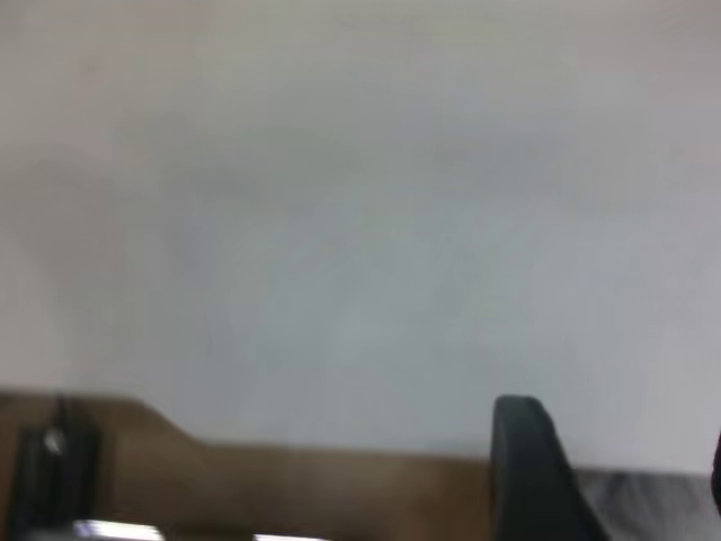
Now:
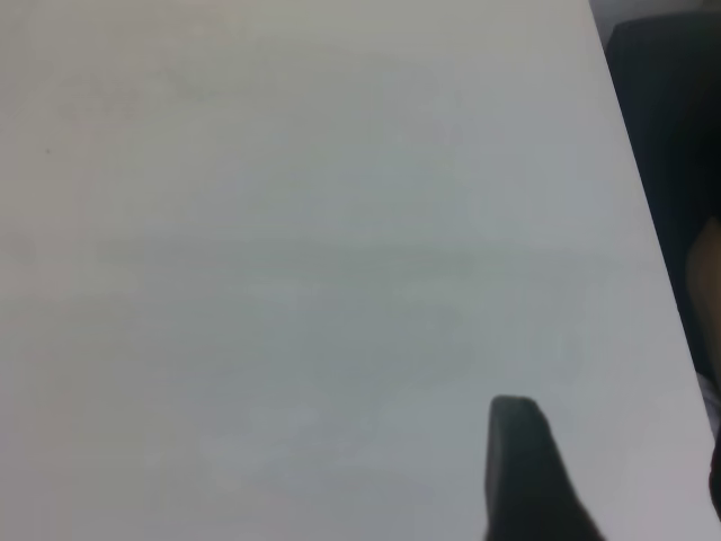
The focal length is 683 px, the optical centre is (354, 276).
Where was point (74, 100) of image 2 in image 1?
out of view
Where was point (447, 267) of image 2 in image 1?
[578, 133]
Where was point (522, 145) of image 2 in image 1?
out of view
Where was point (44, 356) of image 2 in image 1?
[166, 221]
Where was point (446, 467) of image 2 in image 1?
[557, 350]
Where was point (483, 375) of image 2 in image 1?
[606, 257]
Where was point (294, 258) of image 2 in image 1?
[409, 120]
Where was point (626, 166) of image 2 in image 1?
out of view
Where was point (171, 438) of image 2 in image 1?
[290, 308]
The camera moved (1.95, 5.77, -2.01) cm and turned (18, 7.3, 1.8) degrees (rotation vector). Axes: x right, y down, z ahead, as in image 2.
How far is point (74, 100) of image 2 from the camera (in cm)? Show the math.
Same point in image 1: out of view, so can't triangulate
Depth ≈ 57.7 cm
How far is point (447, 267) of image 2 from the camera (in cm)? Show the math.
Same point in image 1: (578, 133)
Lens distortion: small
Without the rotation = (578, 133) rotated by (-18, -7.3, -1.8) degrees = (481, 346)
Disparity in y = 346 − 267 = 79 px
Pixels from centre = 346 − 276 = 70 px
Depth = (focal length × move down − pixels from centre × move ahead) / disparity = (683 × 5.77 − 70 × (-2.01)) / 79 = (3940.91 − (-140.7)) / 79 = 4081.61 / 79 = 51.7 cm
